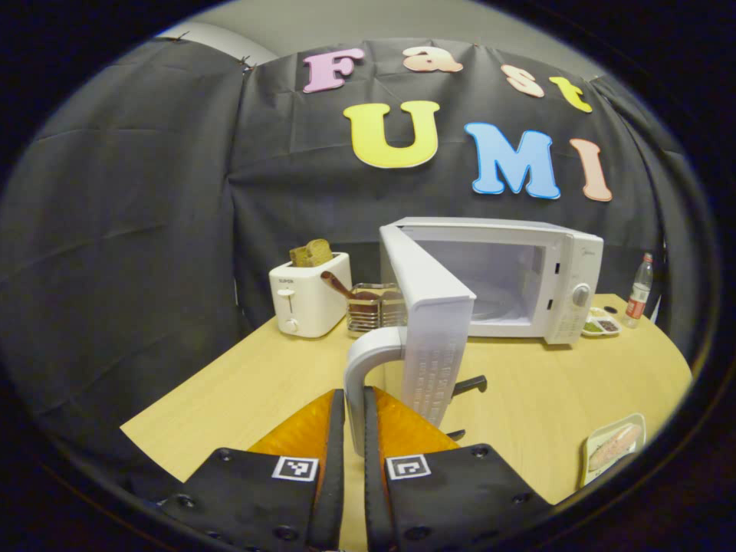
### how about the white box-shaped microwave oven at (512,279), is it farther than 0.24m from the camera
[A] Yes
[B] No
A

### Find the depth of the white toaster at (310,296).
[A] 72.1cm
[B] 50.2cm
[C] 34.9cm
B

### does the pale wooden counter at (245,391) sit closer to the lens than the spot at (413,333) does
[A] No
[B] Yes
A

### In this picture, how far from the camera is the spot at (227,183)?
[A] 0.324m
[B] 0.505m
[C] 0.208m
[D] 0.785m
D

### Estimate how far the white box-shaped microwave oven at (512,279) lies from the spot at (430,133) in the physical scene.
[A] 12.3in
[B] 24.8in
B

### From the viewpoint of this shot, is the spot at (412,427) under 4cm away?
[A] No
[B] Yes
A

